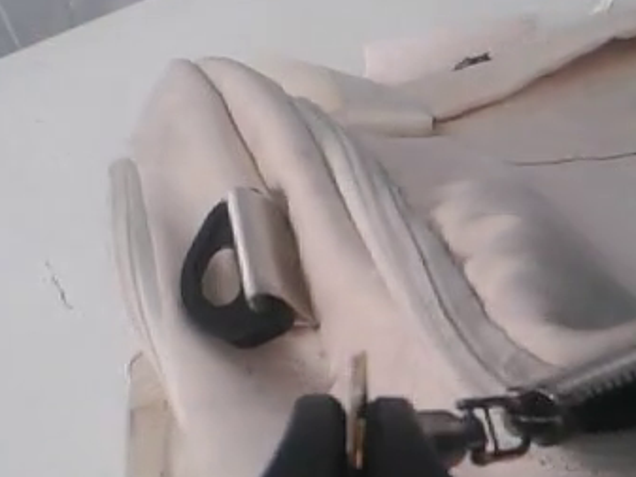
### In this picture, how far from the camera is the spot at pixel (340, 434)?
10.3cm.

### Give an estimate of the distance between the spot at pixel (318, 430) and the spot at pixel (29, 315).
40.4cm.

### Is the spot at pixel (10, 272) less than 66cm from the camera?
Yes.

### How far off is the spot at pixel (419, 87) from whoever took this picture?
45.9cm.

